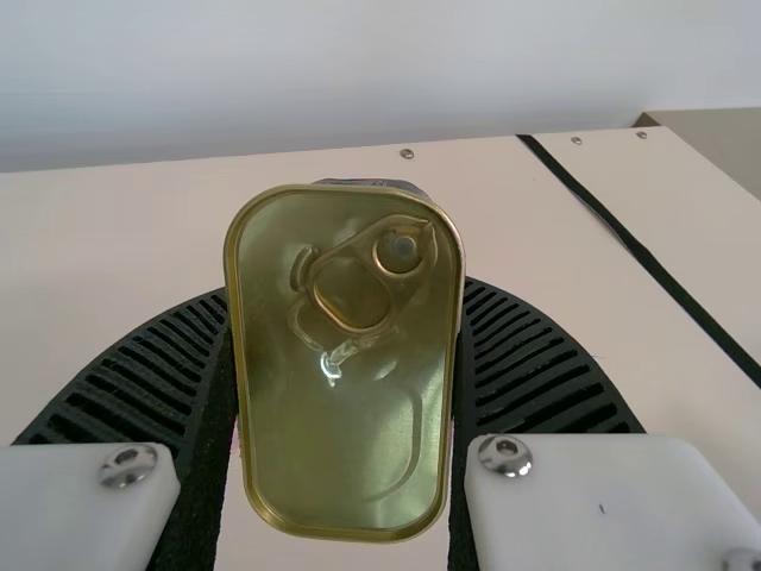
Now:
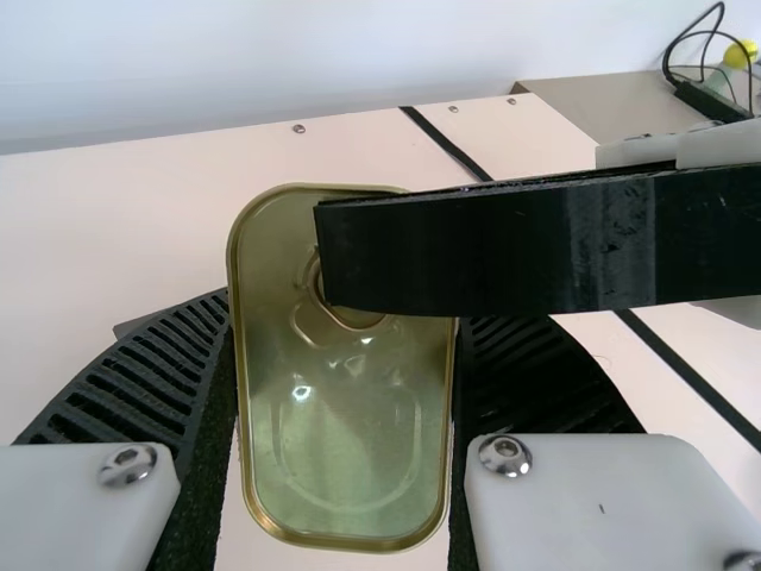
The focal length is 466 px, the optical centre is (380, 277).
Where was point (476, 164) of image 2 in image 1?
[599, 203]
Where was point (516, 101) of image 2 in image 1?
[646, 135]
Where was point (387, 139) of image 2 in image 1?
[502, 171]
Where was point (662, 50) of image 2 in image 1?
out of view
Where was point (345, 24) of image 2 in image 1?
[467, 41]
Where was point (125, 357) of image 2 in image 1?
on the gripper
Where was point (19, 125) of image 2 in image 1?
[123, 135]
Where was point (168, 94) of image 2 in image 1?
[272, 108]
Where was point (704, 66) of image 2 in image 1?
out of view
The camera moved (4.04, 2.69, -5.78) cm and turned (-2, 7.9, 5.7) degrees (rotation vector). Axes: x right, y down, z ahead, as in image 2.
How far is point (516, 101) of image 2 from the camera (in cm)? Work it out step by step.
In image 1: (646, 135)
Lens distortion: small
With the camera's turn undone = (646, 135) rotated by (2, -7.9, -5.7) degrees = (554, 105)
Parallax in x = 554 - 516 = 38 px
Pixels from centre = 554 - 380 = 174 px
Depth = (focal length * move right - pixels from centre * move ahead) / parallax = (466 * 4.04 - 174 * (-5.78)) / 38 = (1882.64 - (-1005.72)) / 38 = 2888.36 / 38 = 76.0 cm
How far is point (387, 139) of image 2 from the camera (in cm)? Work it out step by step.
In image 1: (502, 171)
Lens distortion: small
With the camera's turn undone = (502, 171) rotated by (2, -7.9, -5.7) degrees = (425, 148)
Parallax in x = 425 - 387 = 38 px
Pixels from centre = 425 - 380 = 45 px
Depth = (focal length * move right - pixels from centre * move ahead) / parallax = (466 * 4.04 - 45 * (-5.78)) / 38 = (1882.64 - (-260.1)) / 38 = 2142.74 / 38 = 56.4 cm
